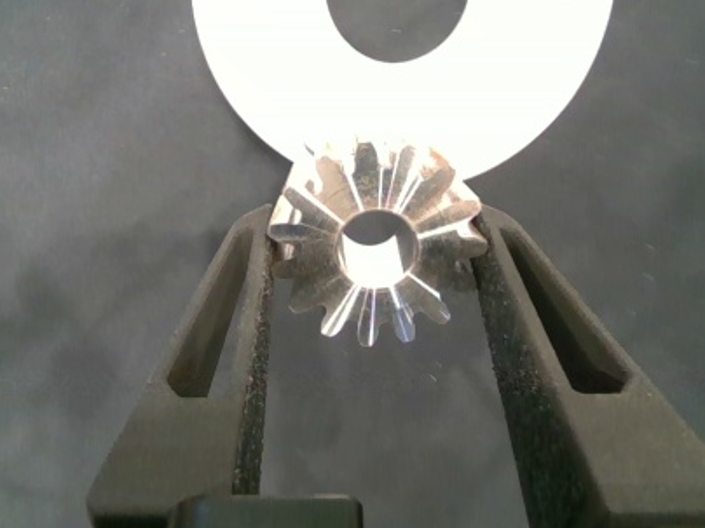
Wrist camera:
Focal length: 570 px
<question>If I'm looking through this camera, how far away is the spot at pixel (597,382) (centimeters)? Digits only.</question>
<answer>8.5</answer>
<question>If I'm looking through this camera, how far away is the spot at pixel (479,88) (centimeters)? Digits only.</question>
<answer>19.5</answer>
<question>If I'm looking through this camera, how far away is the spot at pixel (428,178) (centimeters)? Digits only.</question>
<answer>10.4</answer>
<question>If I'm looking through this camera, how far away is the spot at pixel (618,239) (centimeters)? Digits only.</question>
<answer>21.5</answer>
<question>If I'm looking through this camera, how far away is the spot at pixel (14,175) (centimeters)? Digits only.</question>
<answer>21.2</answer>
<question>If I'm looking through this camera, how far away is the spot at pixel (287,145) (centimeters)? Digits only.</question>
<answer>20.2</answer>
